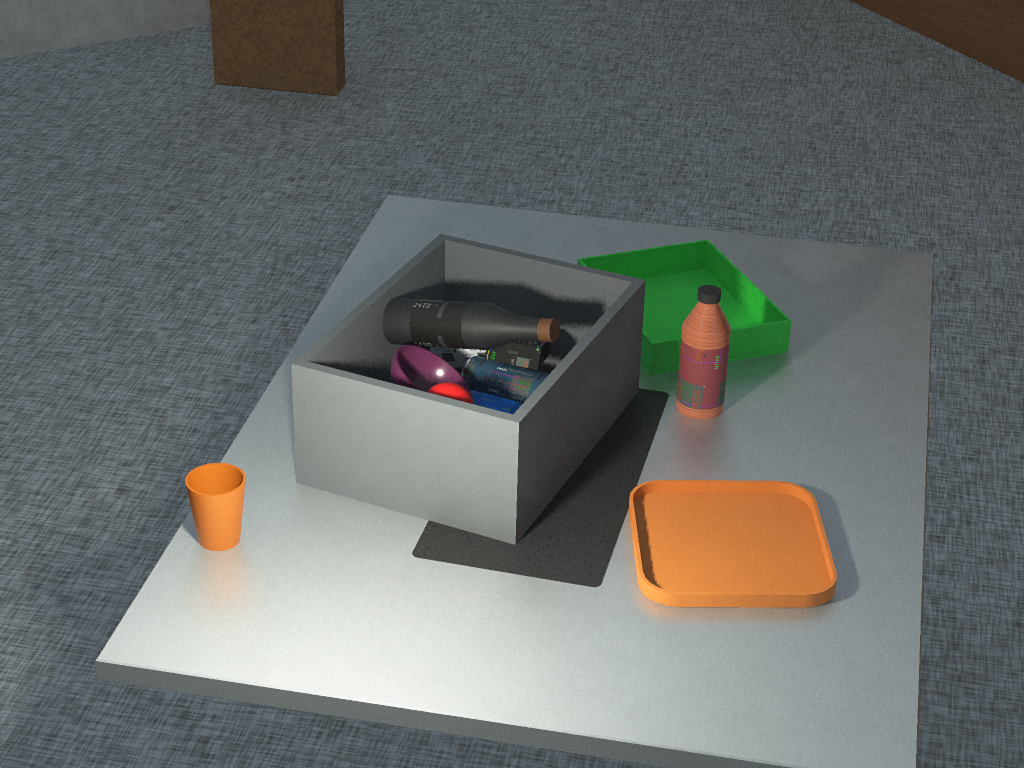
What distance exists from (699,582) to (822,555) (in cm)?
16.2

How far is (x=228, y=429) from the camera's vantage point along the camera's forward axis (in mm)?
3748

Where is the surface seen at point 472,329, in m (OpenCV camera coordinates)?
(-0.049, -0.068, 2.395)

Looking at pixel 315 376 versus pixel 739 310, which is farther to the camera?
pixel 739 310

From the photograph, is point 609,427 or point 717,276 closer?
point 609,427

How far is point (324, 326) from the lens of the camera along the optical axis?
2.727m

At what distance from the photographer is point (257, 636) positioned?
2.112 m

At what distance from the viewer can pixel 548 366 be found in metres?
2.615

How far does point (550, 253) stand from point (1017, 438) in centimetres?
130.1

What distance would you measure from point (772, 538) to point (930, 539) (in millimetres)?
1273

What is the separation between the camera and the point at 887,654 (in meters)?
2.110

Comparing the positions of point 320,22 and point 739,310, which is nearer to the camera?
point 739,310

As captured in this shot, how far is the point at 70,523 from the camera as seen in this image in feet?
11.349

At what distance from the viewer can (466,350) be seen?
101.09 inches

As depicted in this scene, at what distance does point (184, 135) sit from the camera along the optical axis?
16.381 feet

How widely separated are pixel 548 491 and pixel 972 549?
4.512 feet

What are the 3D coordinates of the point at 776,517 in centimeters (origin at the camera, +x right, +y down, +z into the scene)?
(32.2, 16.3, 233.0)
